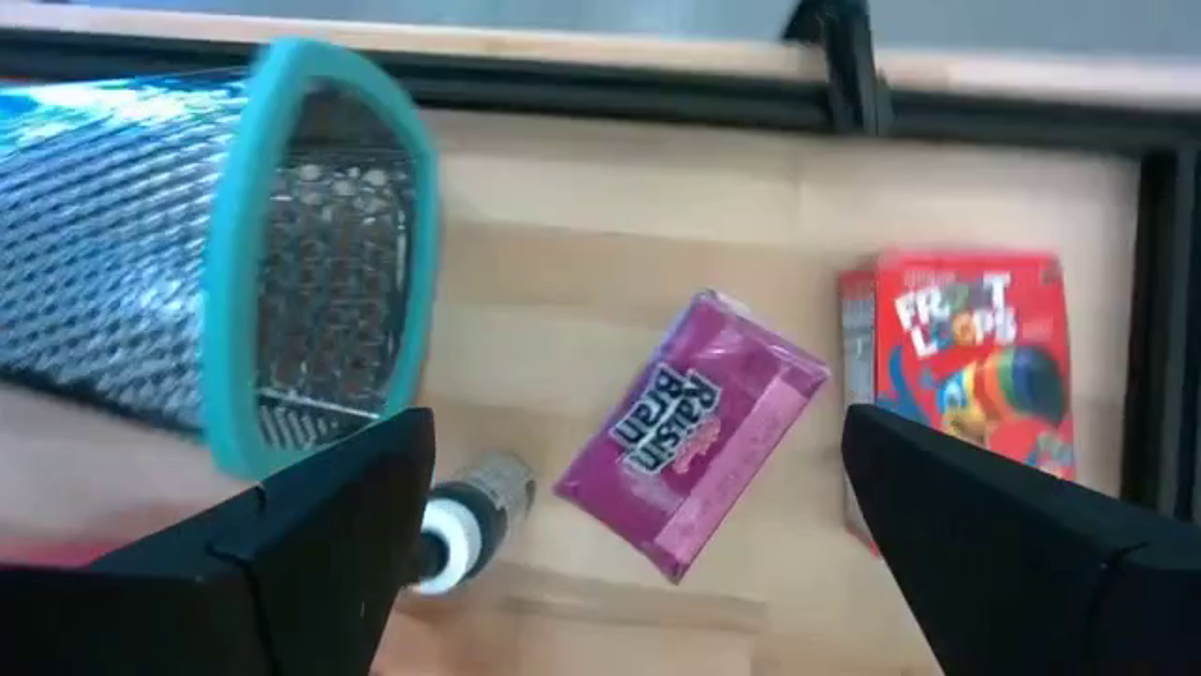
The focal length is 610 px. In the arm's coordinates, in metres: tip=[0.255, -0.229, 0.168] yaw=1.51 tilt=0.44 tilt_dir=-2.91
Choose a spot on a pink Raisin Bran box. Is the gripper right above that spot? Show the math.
Pink Raisin Bran box: at (695, 436)
Spot straight below the gripper: (664, 416)
Offset right in the image ≈ 0.008 m
Offset up in the image ≈ -0.006 m
Image right, in the arm's axes = (cos(yaw), sin(yaw)) = (cos(1.51), sin(1.51)) = (0.061, 0.998)
Image up, in the arm's axes = (-sin(yaw), cos(yaw)) = (-0.998, 0.061)
Move = offset right × image right + offset up × image up = 0.008 × (0.061, 0.998) + (-0.006) × (-0.998, 0.061) = (0.006, 0.008) m
New position = tip + move = (0.255, -0.229) + (0.006, 0.008) = (0.261, -0.221) m
Length of the move = √(0.006² + 0.008²) = 0.010 m
Lined up (within 0.02 m)? 0.010 < 0.02, so yes
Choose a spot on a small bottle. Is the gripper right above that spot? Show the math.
Small bottle: at (460, 526)
Spot straight below the gripper: (664, 416)
Offset right in the image ≈ -0.066 m
Offset up in the image ≈ -0.038 m
Image right, in the arm's axes = (cos(yaw), sin(yaw)) = (cos(1.51), sin(1.51)) = (0.061, 0.998)
Image up, in the arm's axes = (-sin(yaw), cos(yaw)) = (-0.998, 0.061)
Move = offset right × image right + offset up × image up = -0.066 × (0.061, 0.998) + (-0.038) × (-0.998, 0.061) = (0.034, -0.068) m
New position = tip + move = (0.255, -0.229) + (0.034, -0.068) = (0.289, -0.297) m
Length of the move = √(0.034² + (-0.068)²) = 0.076 m
Lined up (within 0.02 m)? 0.076 ≥ 0.02, so no
